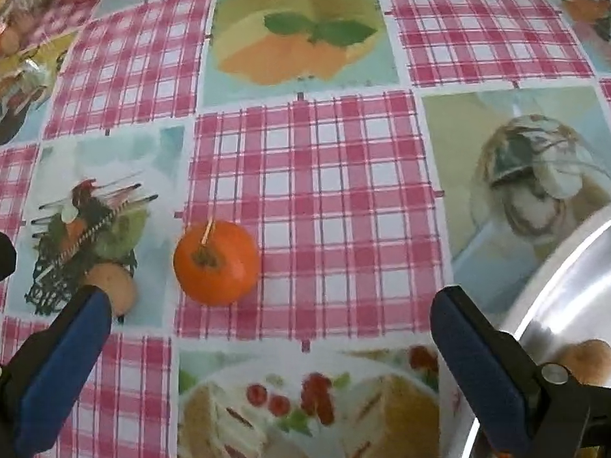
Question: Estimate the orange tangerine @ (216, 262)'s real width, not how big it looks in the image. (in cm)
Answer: 3.6 cm

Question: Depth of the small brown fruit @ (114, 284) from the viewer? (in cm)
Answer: 17.0 cm

